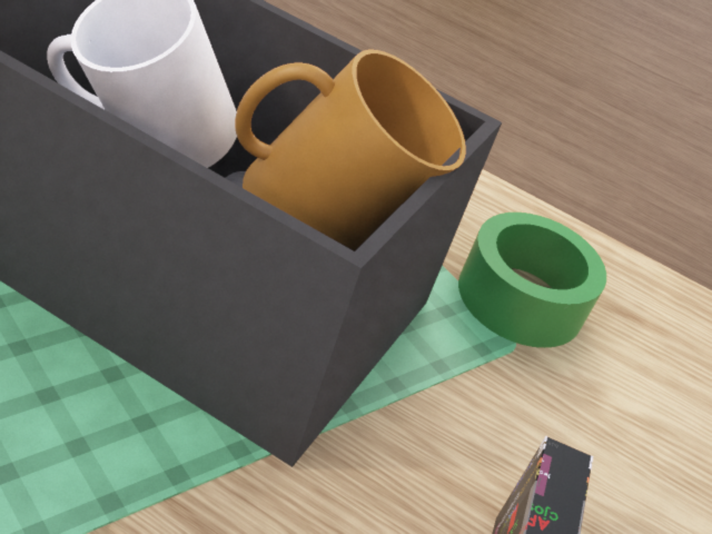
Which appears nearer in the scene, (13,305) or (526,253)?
(13,305)

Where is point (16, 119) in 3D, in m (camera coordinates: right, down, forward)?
(-0.199, -0.086, 0.562)

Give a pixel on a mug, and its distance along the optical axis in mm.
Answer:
[348, 147], 559 mm

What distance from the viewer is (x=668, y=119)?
256.1cm

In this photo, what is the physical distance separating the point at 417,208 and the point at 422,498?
0.192m

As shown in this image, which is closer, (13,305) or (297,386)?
(297,386)

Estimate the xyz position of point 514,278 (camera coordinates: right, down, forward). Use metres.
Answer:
(0.118, 0.009, 0.718)

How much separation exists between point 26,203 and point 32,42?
0.119 m

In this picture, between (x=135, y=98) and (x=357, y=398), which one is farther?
(x=357, y=398)

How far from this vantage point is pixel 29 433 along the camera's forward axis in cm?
56.9

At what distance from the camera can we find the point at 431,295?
2.476 ft

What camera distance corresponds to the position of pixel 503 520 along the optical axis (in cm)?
58.1

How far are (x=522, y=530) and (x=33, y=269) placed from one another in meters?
0.349

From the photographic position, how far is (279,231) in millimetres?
505

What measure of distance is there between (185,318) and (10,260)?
14.2 centimetres

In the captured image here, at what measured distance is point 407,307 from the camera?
679 mm

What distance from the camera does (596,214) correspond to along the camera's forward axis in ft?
6.985

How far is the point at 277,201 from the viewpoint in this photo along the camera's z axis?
59.7 cm
